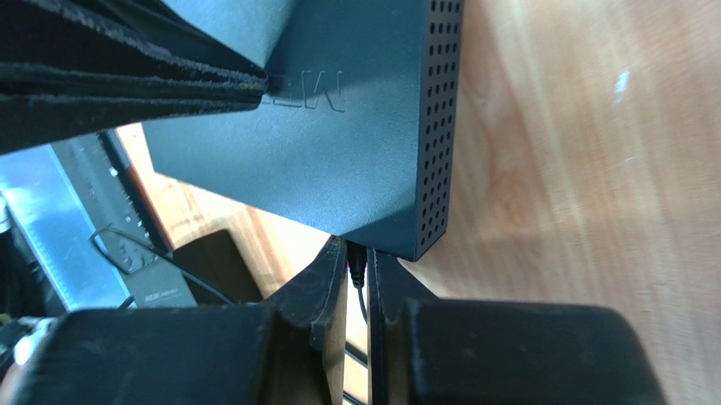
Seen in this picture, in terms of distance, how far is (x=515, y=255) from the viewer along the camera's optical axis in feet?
0.385

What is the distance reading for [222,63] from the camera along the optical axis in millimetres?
100

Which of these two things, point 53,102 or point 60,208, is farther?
point 60,208

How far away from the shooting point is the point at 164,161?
7.01 inches

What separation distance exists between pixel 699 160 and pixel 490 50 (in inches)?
2.17

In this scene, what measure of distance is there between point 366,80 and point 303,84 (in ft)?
0.075

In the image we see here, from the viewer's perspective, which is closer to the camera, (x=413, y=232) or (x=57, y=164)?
(x=413, y=232)

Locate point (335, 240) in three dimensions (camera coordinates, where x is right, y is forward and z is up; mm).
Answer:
(-7, 133, -14)

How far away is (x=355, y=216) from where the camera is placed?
0.119 metres

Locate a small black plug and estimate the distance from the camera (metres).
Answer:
[358,264], 0.132 metres

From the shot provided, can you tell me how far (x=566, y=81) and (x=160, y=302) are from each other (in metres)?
0.250

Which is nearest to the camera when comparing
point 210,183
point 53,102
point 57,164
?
point 53,102

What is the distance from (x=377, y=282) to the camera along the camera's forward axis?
0.311 feet

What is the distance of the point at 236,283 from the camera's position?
217 millimetres

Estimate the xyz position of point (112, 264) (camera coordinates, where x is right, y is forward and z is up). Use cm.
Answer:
(-26.0, 38.4, -6.7)

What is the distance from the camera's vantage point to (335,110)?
109mm

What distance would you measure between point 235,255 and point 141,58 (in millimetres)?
161

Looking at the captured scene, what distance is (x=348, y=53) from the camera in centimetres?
9.9
